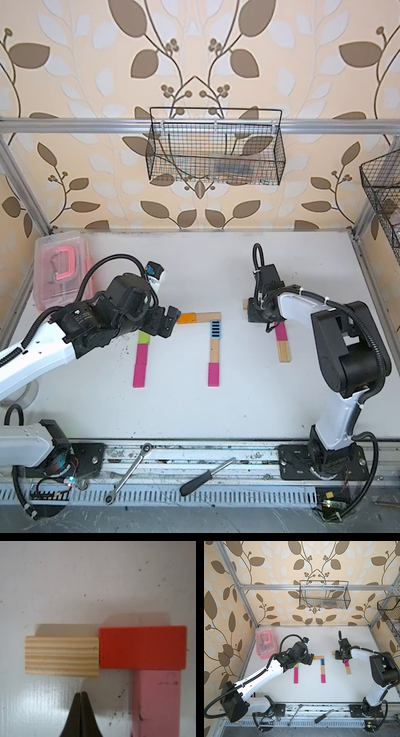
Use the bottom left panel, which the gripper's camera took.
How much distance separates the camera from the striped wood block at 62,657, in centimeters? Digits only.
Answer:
8.9
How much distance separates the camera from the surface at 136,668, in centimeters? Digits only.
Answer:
9.5
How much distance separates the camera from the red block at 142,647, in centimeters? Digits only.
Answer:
9.4
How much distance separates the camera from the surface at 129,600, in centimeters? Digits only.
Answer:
10.7
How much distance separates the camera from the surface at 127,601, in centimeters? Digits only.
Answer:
10.7
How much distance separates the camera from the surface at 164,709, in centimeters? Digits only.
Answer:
9.9
